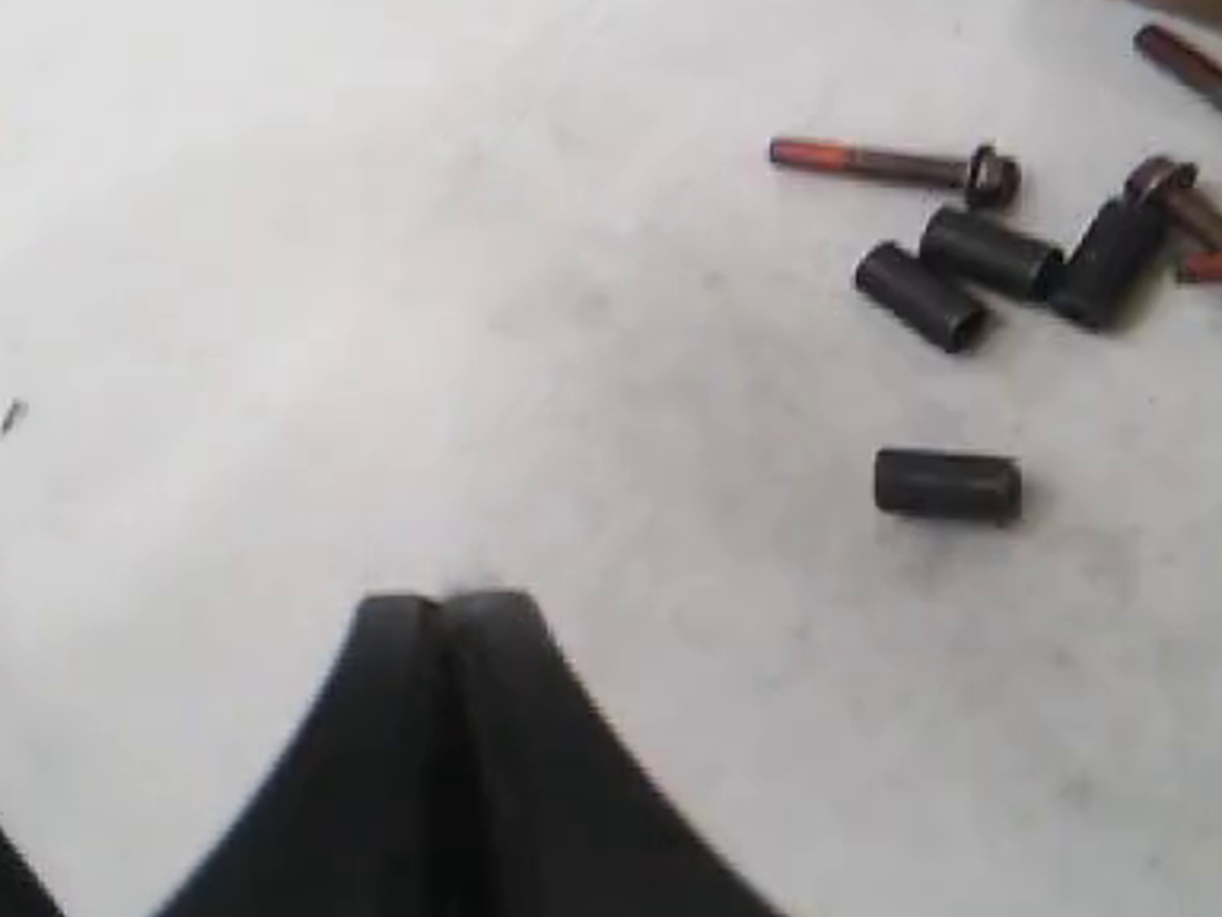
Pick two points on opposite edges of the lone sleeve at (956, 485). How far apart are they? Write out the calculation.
Actual span ≈ 3.7 cm
Endpoints: (872, 480), (1021, 490)
Span in the image = √((1021 − 872)² + (490 − 480)²) = 149 px
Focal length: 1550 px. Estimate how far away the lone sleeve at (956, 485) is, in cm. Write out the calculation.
Depth = focal length × actual span / span in the image = 1550 × 3.7 / 149 = 38.5 cm
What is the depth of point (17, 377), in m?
0.606
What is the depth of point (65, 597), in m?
0.548
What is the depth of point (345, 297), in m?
0.545
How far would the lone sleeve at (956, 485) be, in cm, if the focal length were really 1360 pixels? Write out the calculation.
Depth = focal length × actual span / span in the image = 1360 × 3.7 / 149 = 33.8 cm
